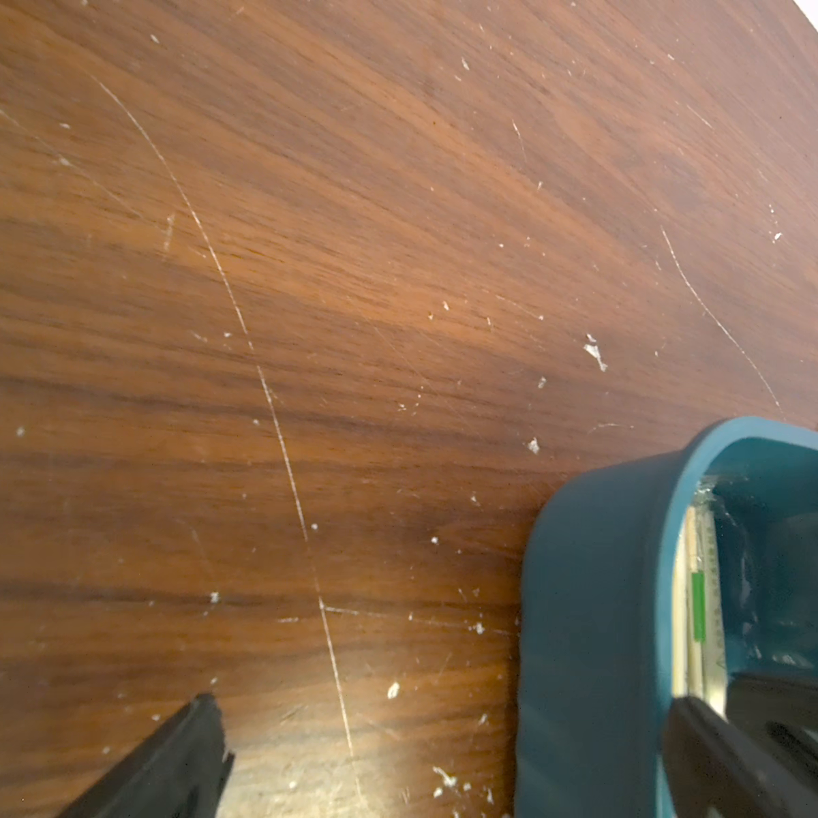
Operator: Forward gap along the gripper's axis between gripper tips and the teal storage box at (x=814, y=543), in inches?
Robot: 4
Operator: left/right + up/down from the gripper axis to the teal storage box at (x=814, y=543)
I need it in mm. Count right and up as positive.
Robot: (166, -42)
